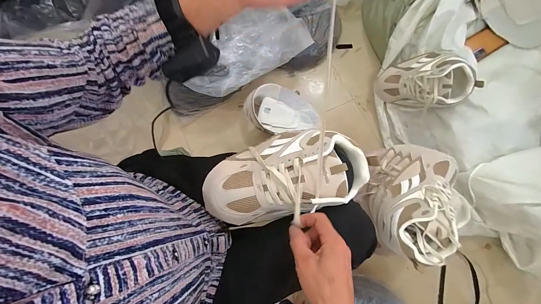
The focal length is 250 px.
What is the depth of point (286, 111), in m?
0.785
